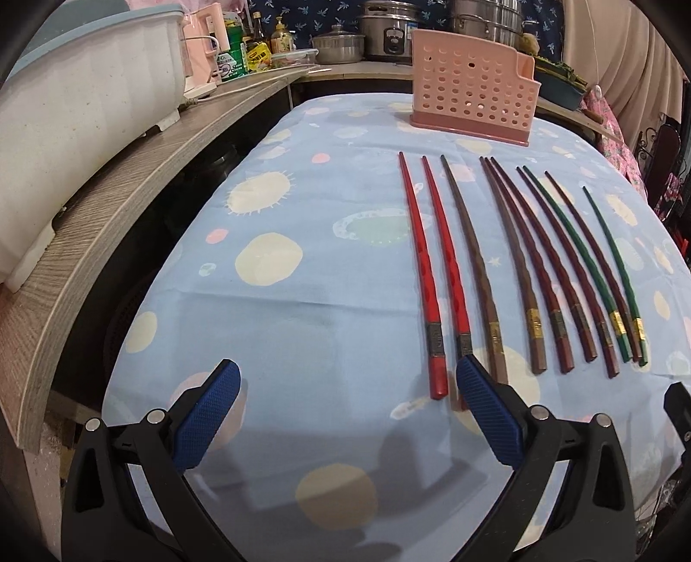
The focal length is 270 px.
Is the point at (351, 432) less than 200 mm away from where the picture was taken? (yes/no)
yes
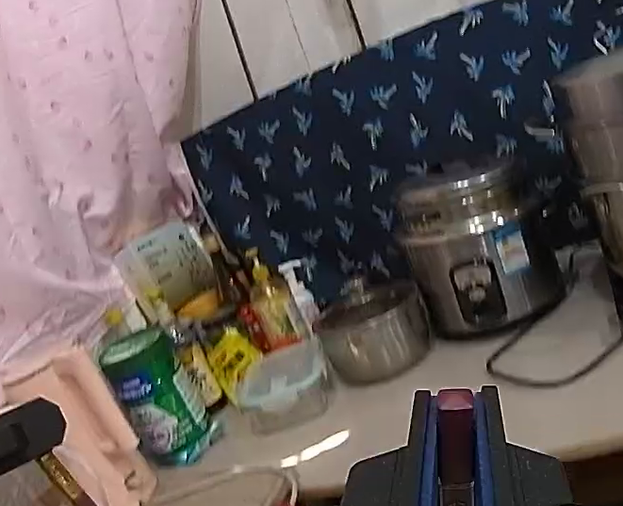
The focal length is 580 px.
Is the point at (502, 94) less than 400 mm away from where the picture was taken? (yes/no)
no
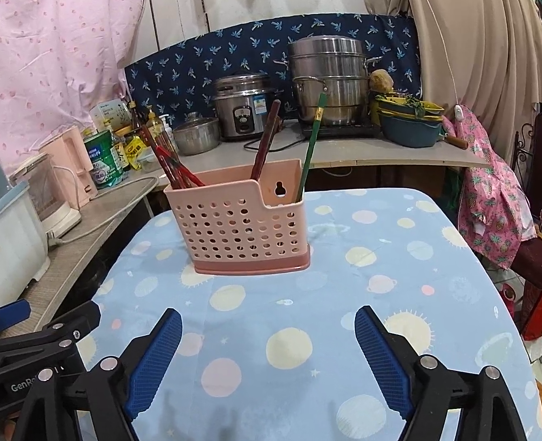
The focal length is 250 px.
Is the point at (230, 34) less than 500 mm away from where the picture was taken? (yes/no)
no
